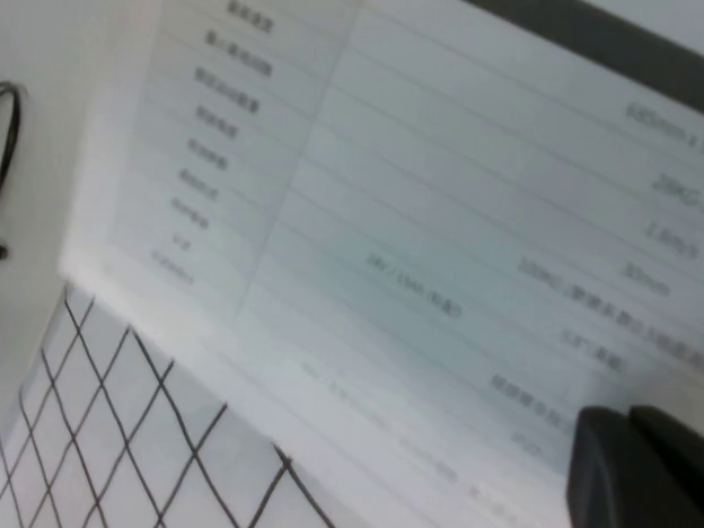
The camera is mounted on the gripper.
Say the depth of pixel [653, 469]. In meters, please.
0.093 m

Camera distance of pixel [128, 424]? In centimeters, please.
36.6 cm

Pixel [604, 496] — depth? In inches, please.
3.8 in

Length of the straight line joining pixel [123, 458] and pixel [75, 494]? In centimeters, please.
5.9 cm

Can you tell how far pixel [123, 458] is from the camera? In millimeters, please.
363 mm

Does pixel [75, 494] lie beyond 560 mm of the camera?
no

